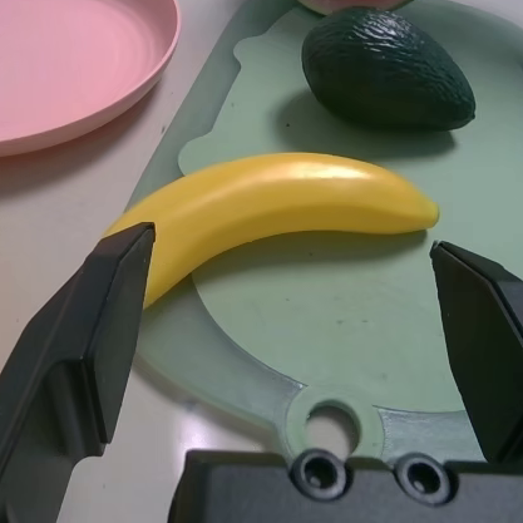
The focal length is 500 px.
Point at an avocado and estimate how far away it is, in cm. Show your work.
Pixel: (373, 68)
Edge pixels: (388, 11), (388, 128)
Span in pixels = 128 − 11 = 117 px
Physical span ≈ 5.9 cm
Distance = focal length × physical span ÷ span in pixels = 500 × 5.9 ÷ 117 = 25.2 cm
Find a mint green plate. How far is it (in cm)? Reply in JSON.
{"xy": [292, 325], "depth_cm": 20.3}
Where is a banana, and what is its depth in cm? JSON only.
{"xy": [225, 206], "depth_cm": 20.0}
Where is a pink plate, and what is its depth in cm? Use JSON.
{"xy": [5, 47], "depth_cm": 29.6}
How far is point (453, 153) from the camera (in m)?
0.27
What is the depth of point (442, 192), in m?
0.25
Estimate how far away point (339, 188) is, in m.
0.21
